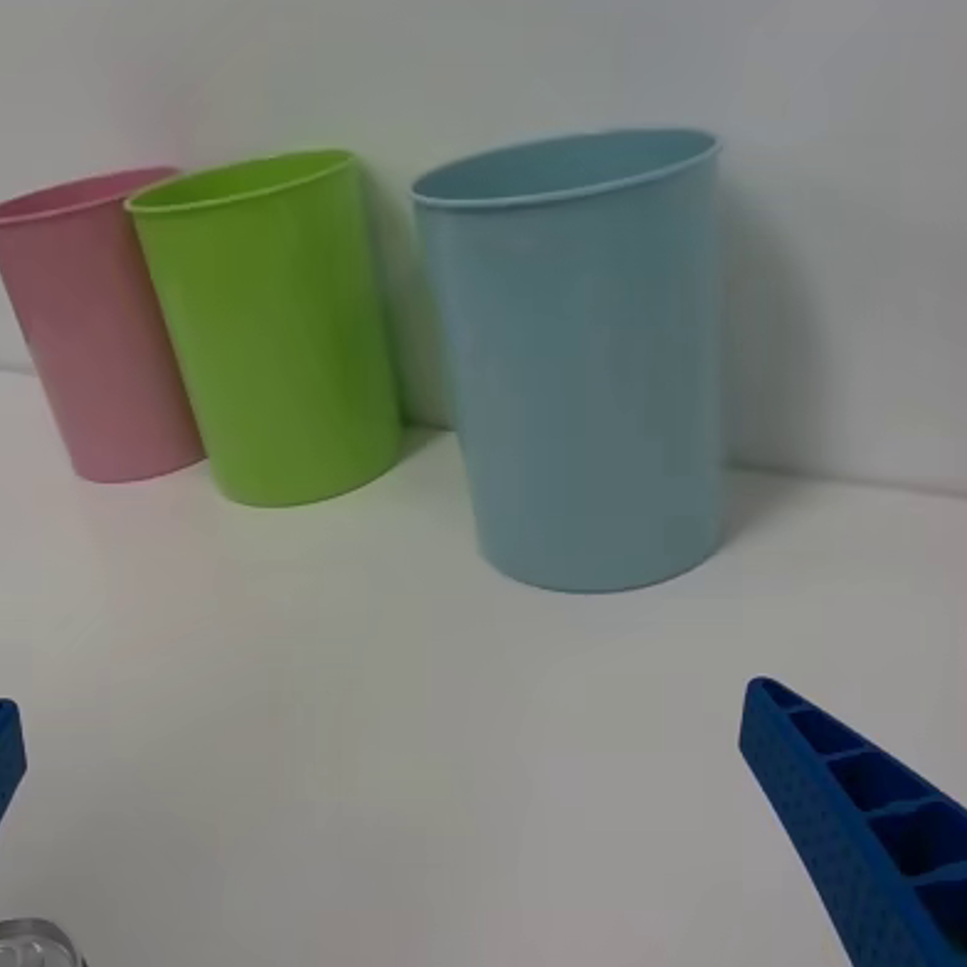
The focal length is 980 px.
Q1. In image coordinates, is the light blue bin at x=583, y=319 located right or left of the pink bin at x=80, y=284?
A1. right

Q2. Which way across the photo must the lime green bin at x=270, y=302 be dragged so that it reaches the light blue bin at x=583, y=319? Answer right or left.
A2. right

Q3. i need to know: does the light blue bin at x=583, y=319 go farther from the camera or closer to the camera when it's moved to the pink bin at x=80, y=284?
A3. farther

